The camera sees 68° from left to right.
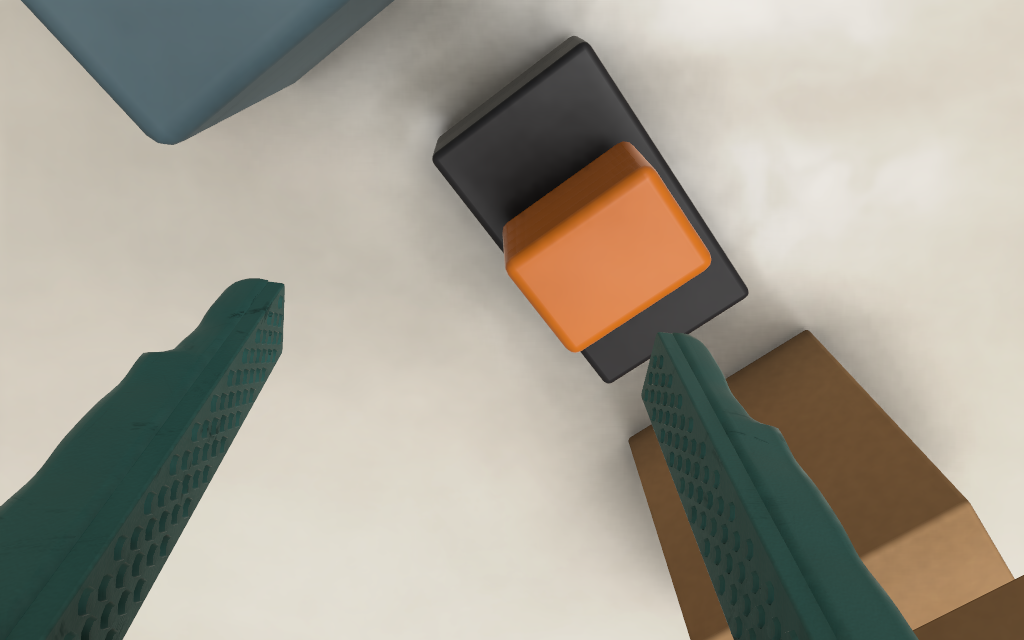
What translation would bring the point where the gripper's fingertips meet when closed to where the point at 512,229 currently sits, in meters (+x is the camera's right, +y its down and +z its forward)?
(0.009, -0.036, 0.090)

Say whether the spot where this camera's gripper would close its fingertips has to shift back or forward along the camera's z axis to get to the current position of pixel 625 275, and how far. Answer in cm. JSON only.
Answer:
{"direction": "forward", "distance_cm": 6.7}

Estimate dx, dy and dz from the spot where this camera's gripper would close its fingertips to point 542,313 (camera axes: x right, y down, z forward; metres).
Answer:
(0.019, -0.007, 0.072)

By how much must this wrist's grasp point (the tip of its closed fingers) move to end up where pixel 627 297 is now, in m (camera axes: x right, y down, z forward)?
(0.046, -0.012, 0.070)

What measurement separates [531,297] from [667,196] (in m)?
0.051

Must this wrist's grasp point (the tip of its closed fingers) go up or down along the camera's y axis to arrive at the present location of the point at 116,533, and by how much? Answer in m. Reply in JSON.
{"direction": "down", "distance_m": 0.020}

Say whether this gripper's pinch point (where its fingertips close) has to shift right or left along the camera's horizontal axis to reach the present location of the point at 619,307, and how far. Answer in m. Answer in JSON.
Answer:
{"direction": "right", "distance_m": 0.043}

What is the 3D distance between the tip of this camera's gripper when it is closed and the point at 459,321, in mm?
177

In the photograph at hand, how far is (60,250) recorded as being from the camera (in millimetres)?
325

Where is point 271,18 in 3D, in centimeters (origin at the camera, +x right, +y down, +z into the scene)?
(-5.4, -6.8, 17.0)

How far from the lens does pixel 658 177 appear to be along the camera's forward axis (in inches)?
8.84

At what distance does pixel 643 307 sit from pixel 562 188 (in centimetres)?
5.1

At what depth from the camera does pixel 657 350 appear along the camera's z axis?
166 mm

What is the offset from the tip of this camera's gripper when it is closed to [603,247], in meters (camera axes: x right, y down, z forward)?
(0.037, -0.027, 0.063)

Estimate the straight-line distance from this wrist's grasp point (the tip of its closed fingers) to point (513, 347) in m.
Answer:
0.183

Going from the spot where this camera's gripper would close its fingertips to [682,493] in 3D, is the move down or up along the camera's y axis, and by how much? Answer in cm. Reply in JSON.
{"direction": "down", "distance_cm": 2.7}

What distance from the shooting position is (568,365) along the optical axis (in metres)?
0.355

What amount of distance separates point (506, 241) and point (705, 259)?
65 millimetres

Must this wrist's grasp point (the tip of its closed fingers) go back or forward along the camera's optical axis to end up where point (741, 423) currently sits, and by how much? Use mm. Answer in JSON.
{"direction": "back", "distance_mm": 36}

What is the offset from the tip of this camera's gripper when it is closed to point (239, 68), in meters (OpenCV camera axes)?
(-0.054, -0.063, 0.007)
